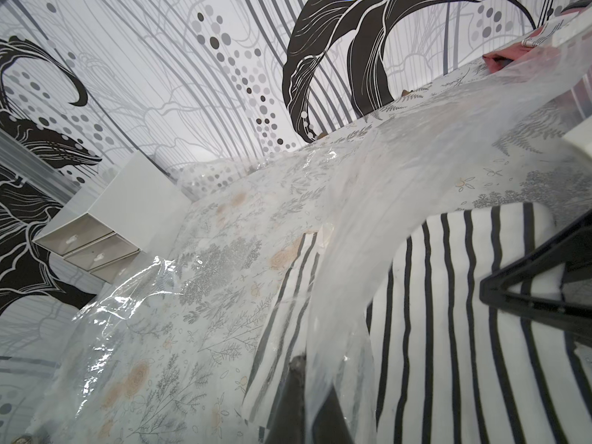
Operator: From the camera's viewpoint, is the point at [460, 343] closer in than the point at [303, 16]? Answer yes or no.
Robot: Yes.
Operator: From the camera's viewpoint, is the point at [185, 277] closer in than the point at [391, 286]? Answer yes or no.
Robot: No.
Operator: Camera distance of the point at [333, 155]? Tell me briefly.
Robot: 44 centimeters.
